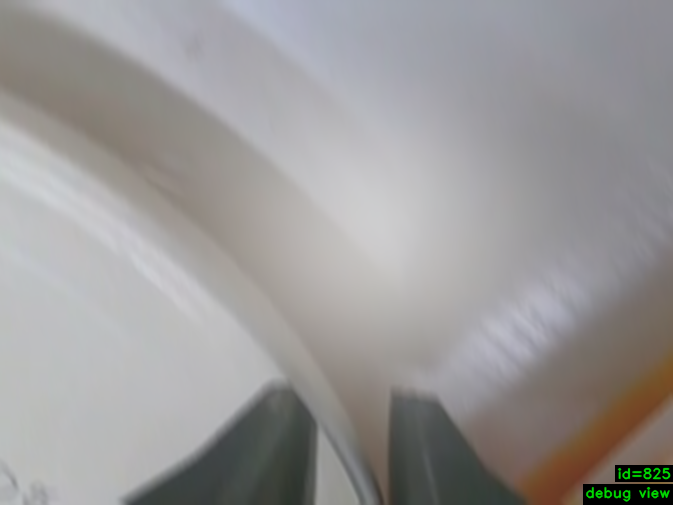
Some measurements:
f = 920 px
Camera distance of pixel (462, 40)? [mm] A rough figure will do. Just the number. 125
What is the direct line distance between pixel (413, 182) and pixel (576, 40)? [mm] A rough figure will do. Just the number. 31
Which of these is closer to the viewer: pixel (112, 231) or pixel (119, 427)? pixel (112, 231)
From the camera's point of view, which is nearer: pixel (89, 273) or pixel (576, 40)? pixel (576, 40)
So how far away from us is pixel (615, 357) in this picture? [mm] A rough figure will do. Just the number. 147
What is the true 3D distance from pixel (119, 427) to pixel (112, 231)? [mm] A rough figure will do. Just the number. 43
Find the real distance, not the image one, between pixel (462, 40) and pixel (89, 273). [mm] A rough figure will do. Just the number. 72
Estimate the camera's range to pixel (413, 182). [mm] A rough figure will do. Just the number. 138
